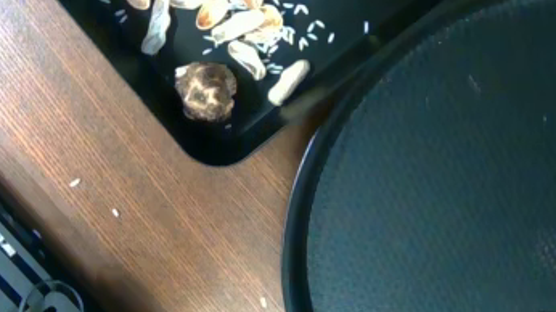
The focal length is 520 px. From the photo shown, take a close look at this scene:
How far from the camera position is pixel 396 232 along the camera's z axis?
0.337 metres

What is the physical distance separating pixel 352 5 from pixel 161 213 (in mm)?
179

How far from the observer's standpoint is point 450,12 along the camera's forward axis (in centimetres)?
30.4

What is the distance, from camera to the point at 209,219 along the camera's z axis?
1.131 ft

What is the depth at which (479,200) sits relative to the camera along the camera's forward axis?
33.1 cm

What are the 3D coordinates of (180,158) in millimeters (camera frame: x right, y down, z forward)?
(-63, 2, 337)

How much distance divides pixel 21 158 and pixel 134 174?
0.075 m

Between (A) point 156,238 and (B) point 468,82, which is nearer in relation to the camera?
(B) point 468,82

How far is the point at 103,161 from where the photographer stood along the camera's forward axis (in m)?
0.339

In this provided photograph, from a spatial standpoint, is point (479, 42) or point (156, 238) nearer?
point (479, 42)

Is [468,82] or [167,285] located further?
[167,285]

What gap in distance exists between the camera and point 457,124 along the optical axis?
321 mm

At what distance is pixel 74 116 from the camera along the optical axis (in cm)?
33.4

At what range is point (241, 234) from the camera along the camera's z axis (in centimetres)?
34.5

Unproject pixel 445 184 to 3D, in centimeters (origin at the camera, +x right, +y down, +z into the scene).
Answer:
(10.6, 1.8, 32.9)

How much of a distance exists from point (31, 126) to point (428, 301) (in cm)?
28.4

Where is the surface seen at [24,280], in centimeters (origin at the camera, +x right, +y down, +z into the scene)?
(-16.6, 8.2, 34.0)

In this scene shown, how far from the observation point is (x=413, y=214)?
0.334 metres

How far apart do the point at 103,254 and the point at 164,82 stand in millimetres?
125

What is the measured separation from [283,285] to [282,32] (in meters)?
0.160

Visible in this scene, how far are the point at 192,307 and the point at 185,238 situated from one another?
0.165 feet
